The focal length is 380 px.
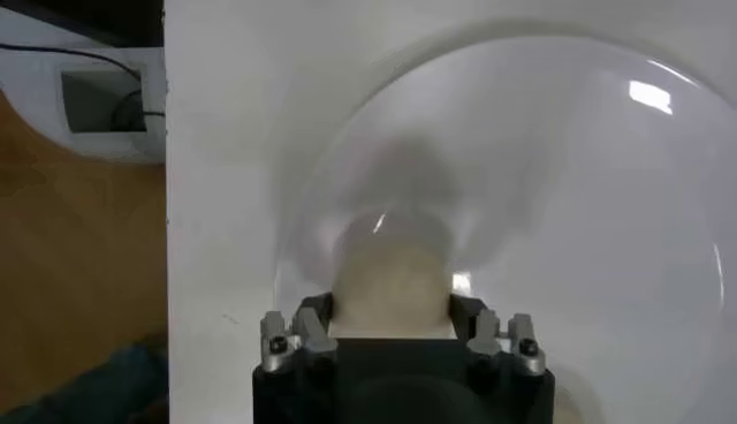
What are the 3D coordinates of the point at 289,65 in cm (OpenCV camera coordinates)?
(-5.5, -9.8, 24.7)

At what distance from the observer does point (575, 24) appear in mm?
239

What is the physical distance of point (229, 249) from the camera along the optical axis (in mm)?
253

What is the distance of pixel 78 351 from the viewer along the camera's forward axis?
1.010 m

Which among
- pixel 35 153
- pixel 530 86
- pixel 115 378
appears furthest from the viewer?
pixel 35 153

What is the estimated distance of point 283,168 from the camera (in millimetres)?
250

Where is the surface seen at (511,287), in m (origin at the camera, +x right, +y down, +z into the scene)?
(0.091, 0.048, 0.247)

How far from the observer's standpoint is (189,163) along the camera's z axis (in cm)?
25.2

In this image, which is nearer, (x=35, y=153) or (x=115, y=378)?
(x=115, y=378)

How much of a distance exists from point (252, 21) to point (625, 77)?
0.782 ft

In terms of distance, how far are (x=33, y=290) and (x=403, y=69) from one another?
4.080 ft

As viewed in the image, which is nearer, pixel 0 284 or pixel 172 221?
pixel 172 221

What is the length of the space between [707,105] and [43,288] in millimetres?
1368

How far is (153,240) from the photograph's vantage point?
986mm

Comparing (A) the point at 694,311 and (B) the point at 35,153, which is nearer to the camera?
(A) the point at 694,311

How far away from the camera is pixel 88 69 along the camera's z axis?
747mm

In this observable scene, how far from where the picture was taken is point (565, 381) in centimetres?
24.8

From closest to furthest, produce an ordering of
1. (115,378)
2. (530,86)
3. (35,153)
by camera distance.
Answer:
1. (530,86)
2. (115,378)
3. (35,153)

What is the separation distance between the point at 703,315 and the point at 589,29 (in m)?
0.199

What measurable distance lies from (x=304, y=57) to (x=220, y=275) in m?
0.156

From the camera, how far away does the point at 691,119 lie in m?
0.230

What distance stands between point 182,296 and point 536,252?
23.9 centimetres

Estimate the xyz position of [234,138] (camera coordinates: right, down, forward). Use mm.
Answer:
(-92, -50, 251)
